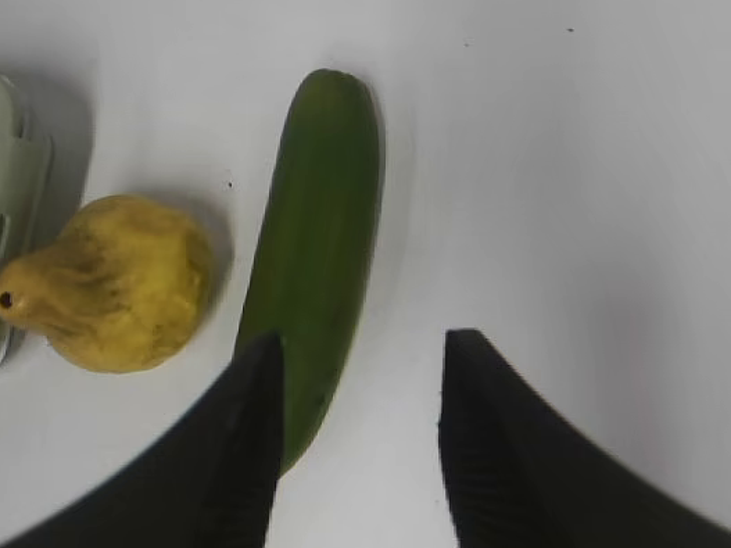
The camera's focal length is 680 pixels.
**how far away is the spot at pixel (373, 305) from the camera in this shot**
31.0 cm

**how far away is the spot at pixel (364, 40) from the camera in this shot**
32.9 cm

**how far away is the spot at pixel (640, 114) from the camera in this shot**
30.6 cm

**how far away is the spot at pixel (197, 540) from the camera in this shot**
6.6 cm

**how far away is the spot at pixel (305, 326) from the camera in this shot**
27.7 cm

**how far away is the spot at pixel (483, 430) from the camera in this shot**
9.4 cm

